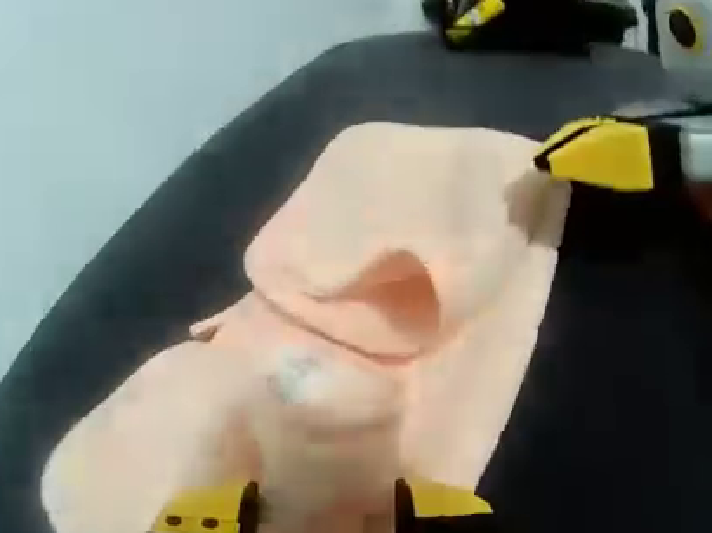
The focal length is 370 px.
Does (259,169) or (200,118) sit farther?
(200,118)

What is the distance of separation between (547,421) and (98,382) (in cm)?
28.9

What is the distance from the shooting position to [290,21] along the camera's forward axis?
574 mm

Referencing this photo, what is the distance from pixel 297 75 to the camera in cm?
61.4

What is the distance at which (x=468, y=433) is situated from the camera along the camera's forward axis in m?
0.121

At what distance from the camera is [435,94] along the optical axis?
0.375m

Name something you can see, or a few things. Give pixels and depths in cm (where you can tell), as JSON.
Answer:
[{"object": "dark table", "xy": [169, 233], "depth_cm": 33.1}, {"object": "peach towel", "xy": [395, 278]}]

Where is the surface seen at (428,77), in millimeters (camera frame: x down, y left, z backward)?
(-246, -97, -424)

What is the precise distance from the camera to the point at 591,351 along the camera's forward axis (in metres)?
0.139

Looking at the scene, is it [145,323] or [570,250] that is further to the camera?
[145,323]

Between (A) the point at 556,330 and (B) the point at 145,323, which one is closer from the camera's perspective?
(A) the point at 556,330

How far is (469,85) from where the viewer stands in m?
0.375

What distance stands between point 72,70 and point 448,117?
441 mm

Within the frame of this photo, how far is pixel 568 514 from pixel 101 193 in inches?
21.18

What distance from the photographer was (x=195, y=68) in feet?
1.498

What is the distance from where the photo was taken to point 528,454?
4.65 inches

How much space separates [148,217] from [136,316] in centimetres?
17.7

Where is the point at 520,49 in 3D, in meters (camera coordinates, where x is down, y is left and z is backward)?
(-0.344, -0.259, -0.456)
